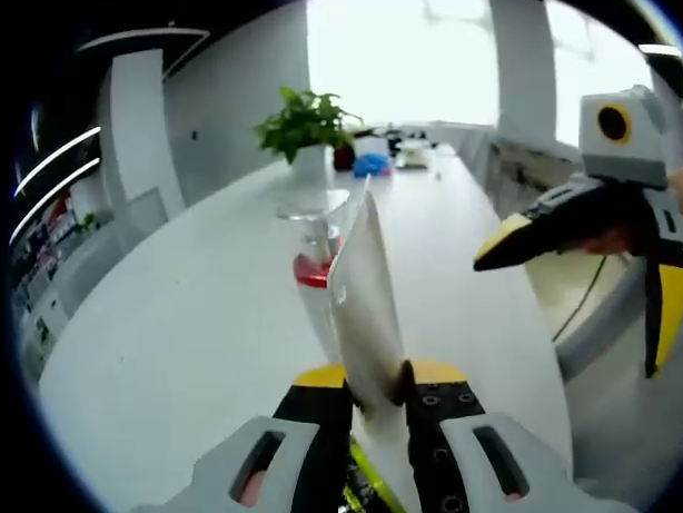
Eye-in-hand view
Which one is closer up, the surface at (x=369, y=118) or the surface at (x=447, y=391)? the surface at (x=447, y=391)
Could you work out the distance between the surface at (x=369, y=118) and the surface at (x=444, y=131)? roughly 0.689 m
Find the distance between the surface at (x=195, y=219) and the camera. roughly 0.729 m
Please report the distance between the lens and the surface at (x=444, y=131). roughly 1.708 m
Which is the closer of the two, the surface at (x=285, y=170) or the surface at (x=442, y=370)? the surface at (x=442, y=370)
